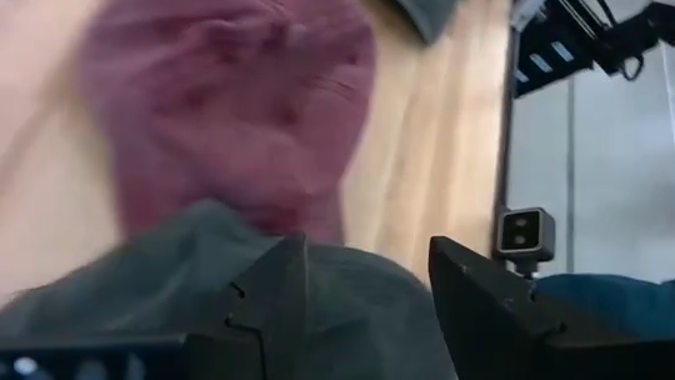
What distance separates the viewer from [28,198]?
9.27 inches

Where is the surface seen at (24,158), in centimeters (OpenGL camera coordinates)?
(-18.8, 1.9, -24.0)

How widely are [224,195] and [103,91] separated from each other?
0.10 metres

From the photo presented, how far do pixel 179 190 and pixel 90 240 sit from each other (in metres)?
0.06

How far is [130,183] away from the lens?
26.4 centimetres

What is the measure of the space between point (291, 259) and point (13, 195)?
22.9 cm

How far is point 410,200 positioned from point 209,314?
1.248ft

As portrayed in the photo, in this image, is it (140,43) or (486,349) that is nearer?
(486,349)

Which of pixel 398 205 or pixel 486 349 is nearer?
pixel 486 349

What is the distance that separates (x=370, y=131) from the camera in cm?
42.4

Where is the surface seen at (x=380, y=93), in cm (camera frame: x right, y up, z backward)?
(4.8, 10.8, -45.1)

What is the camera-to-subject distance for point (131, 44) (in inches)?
10.87

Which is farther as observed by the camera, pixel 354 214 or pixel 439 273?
pixel 354 214

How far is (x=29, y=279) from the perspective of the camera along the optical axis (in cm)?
22.6

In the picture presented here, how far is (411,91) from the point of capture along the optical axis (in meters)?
0.48

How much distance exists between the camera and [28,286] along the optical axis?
0.737 ft

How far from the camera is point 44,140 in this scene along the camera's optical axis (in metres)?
0.25
